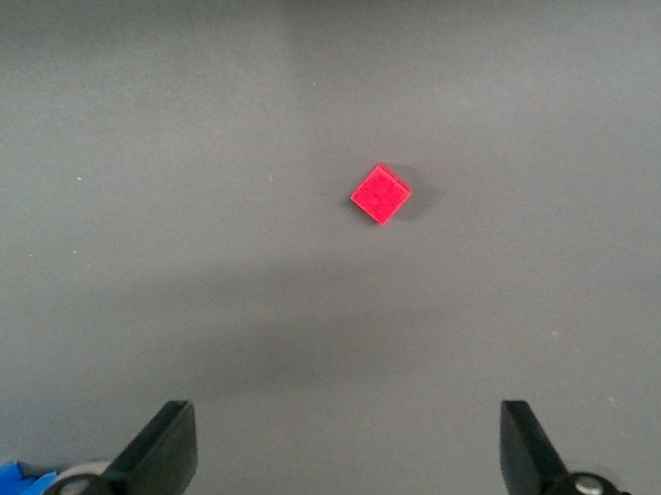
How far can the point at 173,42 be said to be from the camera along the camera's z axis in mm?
451

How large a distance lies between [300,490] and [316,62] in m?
0.414

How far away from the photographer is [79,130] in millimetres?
480

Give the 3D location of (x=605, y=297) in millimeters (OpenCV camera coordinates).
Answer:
(246, 45, 448)

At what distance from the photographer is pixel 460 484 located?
0.508 meters

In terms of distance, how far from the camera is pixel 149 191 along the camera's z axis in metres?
0.483

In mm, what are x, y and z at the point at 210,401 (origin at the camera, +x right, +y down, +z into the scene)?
(-117, 152, 523)

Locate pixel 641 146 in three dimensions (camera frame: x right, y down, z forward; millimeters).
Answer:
(263, -85, 416)

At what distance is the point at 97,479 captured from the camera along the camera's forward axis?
11.6 cm

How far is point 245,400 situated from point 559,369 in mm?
301

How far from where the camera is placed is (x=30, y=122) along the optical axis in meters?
0.484

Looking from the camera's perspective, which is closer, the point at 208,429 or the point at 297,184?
the point at 297,184

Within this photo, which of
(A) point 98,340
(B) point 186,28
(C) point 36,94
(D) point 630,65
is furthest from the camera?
(A) point 98,340

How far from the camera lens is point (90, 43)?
46.1 cm

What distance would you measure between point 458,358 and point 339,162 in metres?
0.212

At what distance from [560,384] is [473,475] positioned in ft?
0.413

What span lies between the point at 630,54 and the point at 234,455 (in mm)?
518

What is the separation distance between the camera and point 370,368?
49.3 centimetres

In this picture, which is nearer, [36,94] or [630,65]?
[630,65]

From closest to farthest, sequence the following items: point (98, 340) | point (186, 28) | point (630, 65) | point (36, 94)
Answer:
point (630, 65) < point (186, 28) < point (36, 94) < point (98, 340)

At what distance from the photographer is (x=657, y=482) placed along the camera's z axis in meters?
0.479

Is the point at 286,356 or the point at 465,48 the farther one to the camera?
the point at 286,356

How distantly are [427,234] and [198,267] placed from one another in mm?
214
